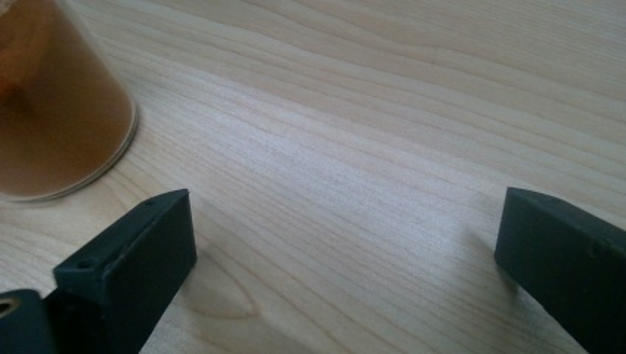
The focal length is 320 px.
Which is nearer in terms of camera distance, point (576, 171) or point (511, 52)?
point (576, 171)

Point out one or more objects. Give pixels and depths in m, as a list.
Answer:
- amber jar (52, 111): 0.080 m

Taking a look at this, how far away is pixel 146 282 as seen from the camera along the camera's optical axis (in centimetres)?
6.0

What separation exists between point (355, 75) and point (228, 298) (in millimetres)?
90

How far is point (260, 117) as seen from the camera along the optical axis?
0.114m

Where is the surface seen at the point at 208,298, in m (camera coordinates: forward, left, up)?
(0.085, 0.027, -0.032)

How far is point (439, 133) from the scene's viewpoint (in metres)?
0.111

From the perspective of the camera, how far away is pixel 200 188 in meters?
0.101

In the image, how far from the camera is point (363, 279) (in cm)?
8.8

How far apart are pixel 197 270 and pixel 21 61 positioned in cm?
6.4

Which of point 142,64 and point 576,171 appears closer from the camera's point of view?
point 576,171

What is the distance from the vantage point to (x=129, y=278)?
55mm

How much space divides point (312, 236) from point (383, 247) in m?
0.021

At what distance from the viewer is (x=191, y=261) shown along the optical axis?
0.255 feet

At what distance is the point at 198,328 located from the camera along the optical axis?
82 mm

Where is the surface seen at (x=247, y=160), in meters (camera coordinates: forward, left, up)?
(0.106, 0.021, 0.006)

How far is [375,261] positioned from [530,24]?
129 millimetres
